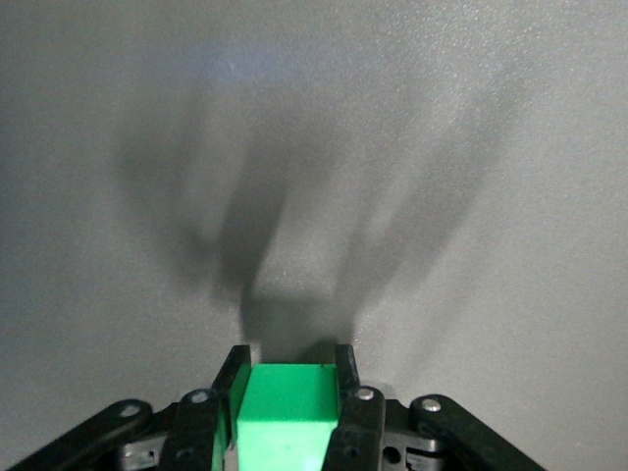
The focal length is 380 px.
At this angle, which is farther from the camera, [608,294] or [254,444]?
[608,294]

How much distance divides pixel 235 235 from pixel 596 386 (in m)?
0.17

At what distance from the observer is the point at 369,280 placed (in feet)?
0.52

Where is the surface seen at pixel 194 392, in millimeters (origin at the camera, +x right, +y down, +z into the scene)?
(-39, 48, 119)

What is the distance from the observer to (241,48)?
0.13m

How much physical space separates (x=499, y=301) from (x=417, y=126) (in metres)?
0.08

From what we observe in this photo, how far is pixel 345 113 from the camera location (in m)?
0.14

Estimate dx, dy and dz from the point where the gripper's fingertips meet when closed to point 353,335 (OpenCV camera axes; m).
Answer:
(0.026, -0.020, 0.002)

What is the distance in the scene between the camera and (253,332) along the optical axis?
0.17m

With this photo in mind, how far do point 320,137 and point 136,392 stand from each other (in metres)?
0.14

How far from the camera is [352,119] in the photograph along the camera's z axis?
14.0 cm

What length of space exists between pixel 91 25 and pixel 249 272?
0.11 metres

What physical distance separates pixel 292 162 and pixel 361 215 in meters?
0.03

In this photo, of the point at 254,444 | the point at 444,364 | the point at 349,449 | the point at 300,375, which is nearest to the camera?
the point at 349,449

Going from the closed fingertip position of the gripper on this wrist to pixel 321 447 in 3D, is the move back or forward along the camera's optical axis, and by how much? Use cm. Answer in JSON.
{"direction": "back", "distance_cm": 4.0}

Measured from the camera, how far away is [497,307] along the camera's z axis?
0.16 meters

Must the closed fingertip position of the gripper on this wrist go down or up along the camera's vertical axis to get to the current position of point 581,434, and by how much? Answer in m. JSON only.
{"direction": "down", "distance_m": 0.029}

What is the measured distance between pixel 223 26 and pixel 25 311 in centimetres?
14.9

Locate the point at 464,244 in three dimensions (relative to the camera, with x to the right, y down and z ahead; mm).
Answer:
(60, 2, 153)

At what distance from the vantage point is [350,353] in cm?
14.9

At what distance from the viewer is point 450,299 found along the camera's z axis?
160 millimetres

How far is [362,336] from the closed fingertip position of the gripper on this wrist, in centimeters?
3.6

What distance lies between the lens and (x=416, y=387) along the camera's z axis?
17.3 centimetres

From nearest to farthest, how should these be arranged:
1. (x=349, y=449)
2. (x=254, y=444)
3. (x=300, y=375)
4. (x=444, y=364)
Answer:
(x=349, y=449) → (x=254, y=444) → (x=300, y=375) → (x=444, y=364)

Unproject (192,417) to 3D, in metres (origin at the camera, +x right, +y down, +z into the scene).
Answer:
(-0.034, 0.049, 0.104)
